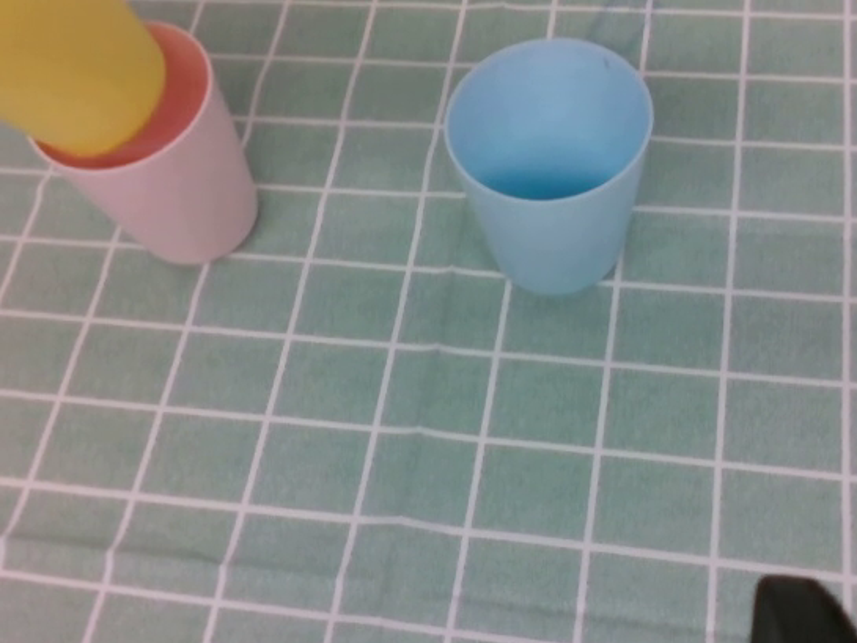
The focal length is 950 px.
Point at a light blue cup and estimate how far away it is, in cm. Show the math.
Location: (551, 120)
Edges: (549, 40), (549, 294)
Size in the image = 294 - 40 = 254 px
Real size ≈ 10.4 cm
Distance = focal length · real size / size in the image = 950 · 10.4 / 254 = 38.9 cm
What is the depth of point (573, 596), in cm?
37.0
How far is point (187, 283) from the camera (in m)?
0.446
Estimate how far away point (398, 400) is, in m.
0.411
